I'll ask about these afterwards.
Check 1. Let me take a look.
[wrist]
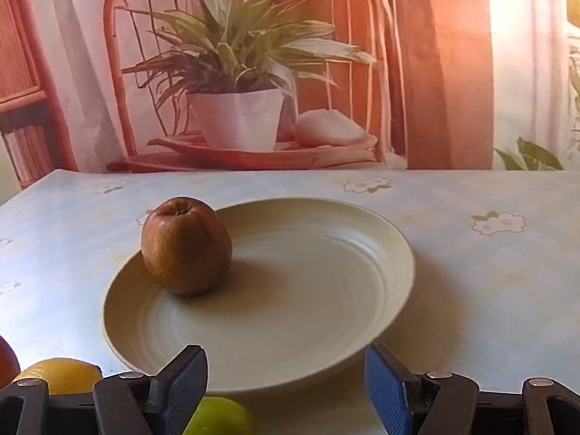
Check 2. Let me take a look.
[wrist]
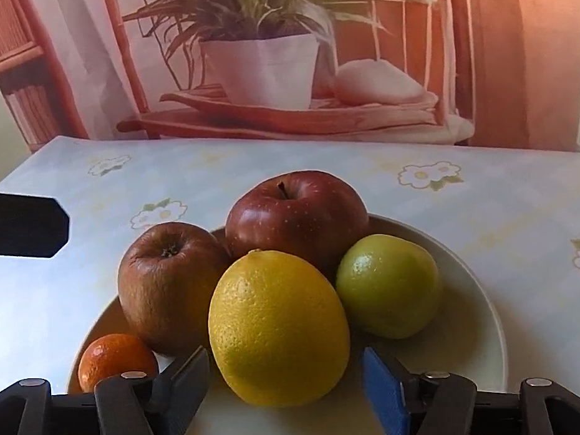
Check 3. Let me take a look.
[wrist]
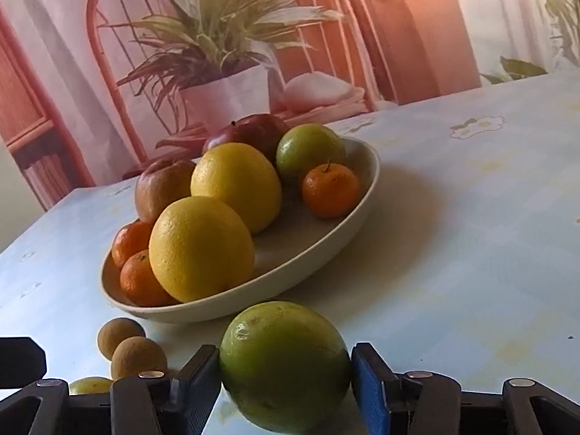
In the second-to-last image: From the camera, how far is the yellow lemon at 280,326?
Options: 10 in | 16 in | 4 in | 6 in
6 in
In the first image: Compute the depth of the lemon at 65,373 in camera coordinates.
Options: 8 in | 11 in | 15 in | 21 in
8 in
